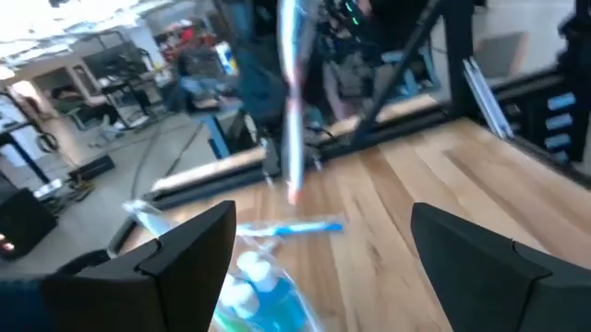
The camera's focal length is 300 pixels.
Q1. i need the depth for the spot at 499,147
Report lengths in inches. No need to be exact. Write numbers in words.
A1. nineteen inches

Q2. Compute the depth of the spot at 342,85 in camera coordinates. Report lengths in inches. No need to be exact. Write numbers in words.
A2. eleven inches

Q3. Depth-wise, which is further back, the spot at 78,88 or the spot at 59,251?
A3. the spot at 78,88

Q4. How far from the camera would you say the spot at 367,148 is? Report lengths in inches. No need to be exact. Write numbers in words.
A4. twenty-four inches

